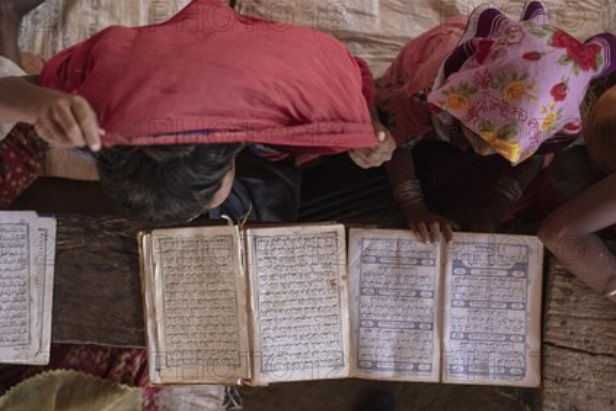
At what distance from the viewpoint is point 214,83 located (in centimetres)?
106

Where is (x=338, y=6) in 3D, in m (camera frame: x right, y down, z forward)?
(0.09, -0.57, 1.94)

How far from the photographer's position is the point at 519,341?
1.49 metres

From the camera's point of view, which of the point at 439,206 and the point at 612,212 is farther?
the point at 439,206

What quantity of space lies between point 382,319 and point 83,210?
3.05 feet

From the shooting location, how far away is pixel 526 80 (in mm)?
1177

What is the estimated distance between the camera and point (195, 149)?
3.44ft

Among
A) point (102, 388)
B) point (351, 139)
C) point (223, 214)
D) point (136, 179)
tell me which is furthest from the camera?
point (102, 388)

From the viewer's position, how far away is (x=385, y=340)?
1.50 metres

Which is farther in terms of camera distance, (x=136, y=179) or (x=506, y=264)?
(x=506, y=264)

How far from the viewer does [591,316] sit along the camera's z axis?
146 centimetres

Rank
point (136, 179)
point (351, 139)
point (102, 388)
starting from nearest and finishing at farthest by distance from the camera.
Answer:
point (136, 179) < point (351, 139) < point (102, 388)

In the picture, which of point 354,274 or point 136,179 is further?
point 354,274

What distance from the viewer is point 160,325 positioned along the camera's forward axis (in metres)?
1.46

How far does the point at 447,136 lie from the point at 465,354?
1.55 ft

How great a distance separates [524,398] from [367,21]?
43.3 inches

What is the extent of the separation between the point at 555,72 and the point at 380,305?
61cm

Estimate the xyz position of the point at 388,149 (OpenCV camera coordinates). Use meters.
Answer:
(0.16, -0.11, 1.37)

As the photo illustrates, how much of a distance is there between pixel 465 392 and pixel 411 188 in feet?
2.59

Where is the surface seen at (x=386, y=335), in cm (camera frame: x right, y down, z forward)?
(17, 28, 150)

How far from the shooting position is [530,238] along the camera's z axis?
4.80ft

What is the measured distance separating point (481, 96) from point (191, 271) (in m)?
0.69

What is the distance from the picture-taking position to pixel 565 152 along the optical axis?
187cm
